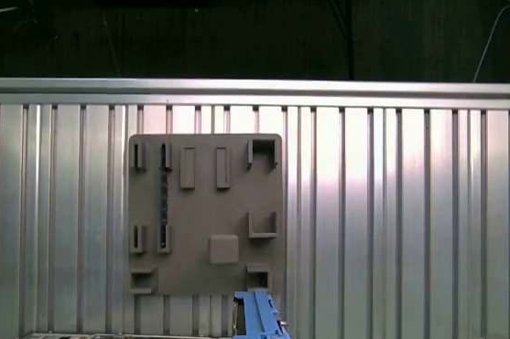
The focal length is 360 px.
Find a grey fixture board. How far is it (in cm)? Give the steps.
Pixel: (205, 193)
Edge pixels: (206, 135), (206, 293)
Span in pixels = 293 − 135 = 158 px
True span ≈ 21.2 cm
Depth = focal length × true span / span in pixels = 360 × 21.2 / 158 = 48.3 cm
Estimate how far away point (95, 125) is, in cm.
49.2
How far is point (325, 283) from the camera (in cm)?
49.3
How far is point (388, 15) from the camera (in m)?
1.284
